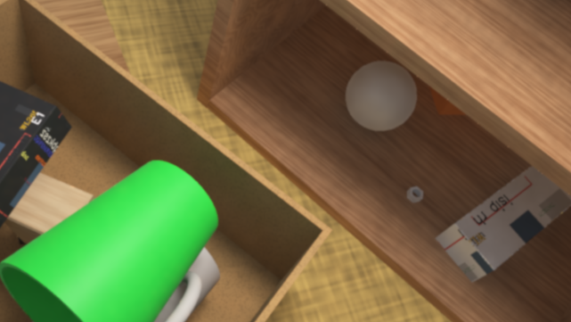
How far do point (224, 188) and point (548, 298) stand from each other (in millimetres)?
318

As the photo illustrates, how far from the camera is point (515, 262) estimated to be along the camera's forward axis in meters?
0.554

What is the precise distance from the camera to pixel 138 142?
0.479 metres

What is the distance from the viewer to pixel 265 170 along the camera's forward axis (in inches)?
21.60

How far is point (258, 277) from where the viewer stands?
493mm

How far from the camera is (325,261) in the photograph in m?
0.521

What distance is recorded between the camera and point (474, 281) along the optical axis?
0.533 metres

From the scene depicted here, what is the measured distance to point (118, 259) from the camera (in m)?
0.308

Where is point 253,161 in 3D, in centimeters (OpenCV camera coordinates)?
(-3.1, 0.0, 55.1)

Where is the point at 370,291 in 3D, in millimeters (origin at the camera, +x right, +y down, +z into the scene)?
(74, 115, 518)

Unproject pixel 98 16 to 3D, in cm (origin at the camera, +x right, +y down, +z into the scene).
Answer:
(-19.3, -14.9, 58.4)

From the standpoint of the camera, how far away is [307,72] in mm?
600

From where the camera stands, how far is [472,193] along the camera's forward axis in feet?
1.900
